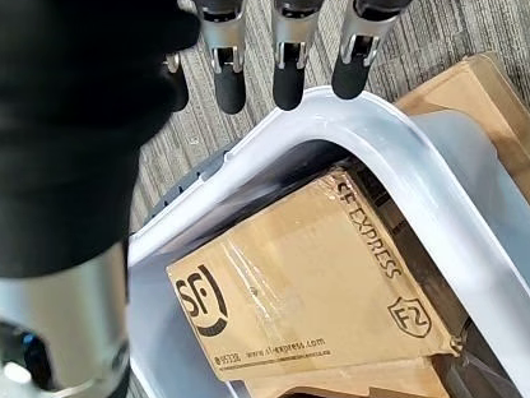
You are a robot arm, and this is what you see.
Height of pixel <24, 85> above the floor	65.0 cm
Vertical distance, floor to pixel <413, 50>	0.0 cm
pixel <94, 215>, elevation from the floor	64.2 cm
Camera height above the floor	67.4 cm
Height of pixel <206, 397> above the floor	41.0 cm
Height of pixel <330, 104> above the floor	47.3 cm
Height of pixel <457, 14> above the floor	0.0 cm
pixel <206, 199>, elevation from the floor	46.8 cm
